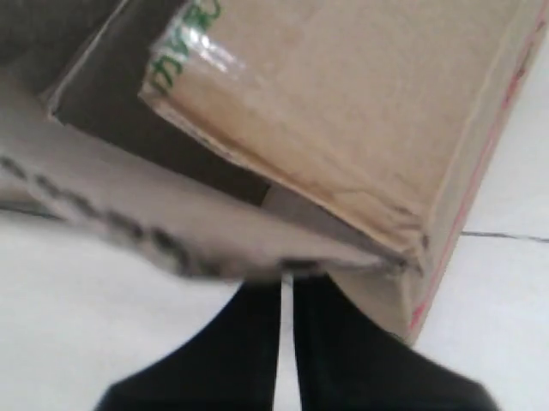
depth difference (the spot at [462, 324] farther than the spot at [359, 353]) (centimetres)	19
nearer the camera, the spot at [313, 282] or the spot at [104, 251]	spot at [313, 282]
sensor-to-spot at [503, 312] distance (centimetres)	26
range to the spot at [503, 175] (centimetres)	29
depth reading for the spot at [279, 396] (centimetres)	27
